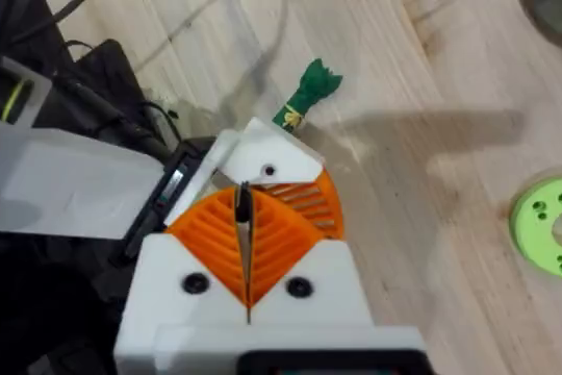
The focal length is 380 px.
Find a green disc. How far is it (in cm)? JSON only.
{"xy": [540, 206], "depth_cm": 33.2}
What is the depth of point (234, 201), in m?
0.180
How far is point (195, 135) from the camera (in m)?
0.438
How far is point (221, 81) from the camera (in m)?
0.419
